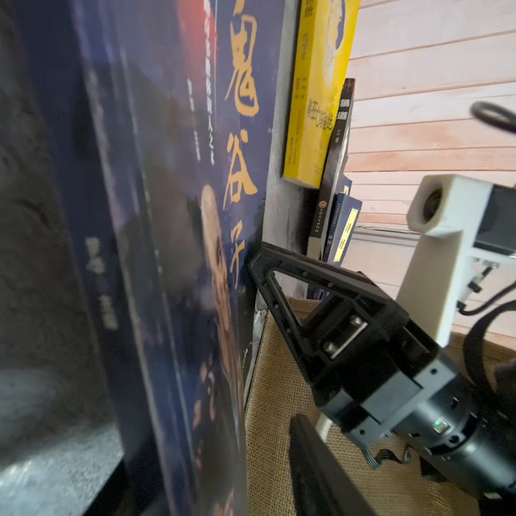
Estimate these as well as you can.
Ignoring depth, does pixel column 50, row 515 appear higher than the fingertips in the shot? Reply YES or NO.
NO
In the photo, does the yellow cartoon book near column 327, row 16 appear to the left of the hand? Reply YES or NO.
NO
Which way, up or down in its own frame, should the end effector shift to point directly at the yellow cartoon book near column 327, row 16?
up
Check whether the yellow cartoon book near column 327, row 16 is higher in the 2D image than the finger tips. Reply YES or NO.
YES
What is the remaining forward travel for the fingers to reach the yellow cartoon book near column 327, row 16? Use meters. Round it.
0.24 meters
